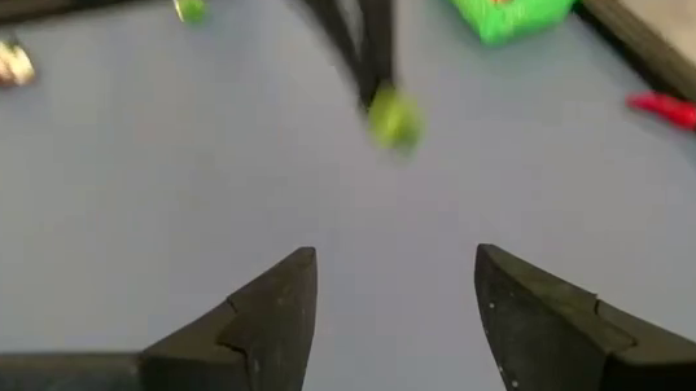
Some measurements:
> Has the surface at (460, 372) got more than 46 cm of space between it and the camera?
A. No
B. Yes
A. No
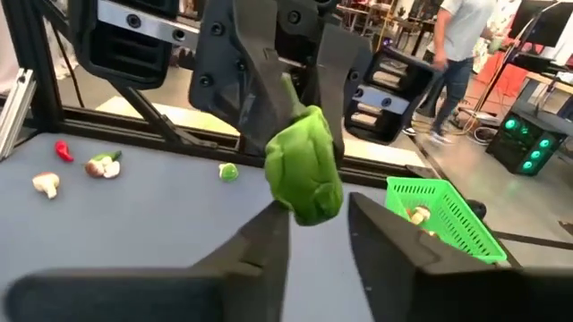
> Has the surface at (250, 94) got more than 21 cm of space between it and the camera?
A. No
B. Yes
A. No
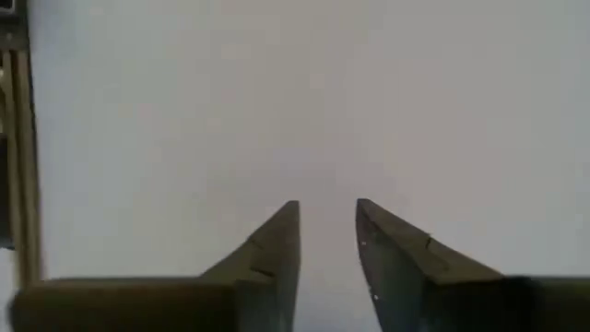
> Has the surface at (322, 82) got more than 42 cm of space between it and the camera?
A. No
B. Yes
A. No
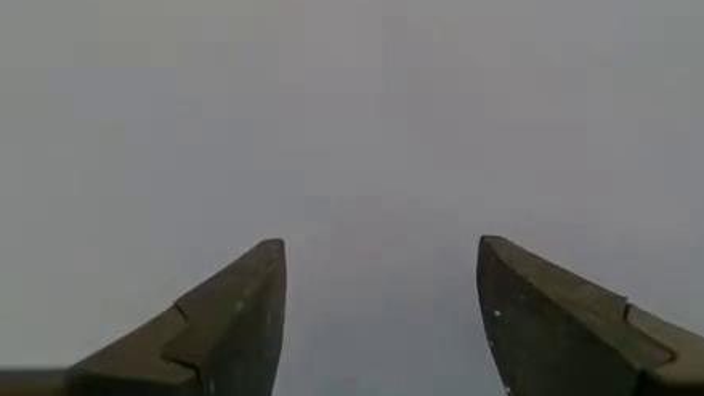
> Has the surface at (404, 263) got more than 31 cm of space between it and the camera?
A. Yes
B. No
B. No
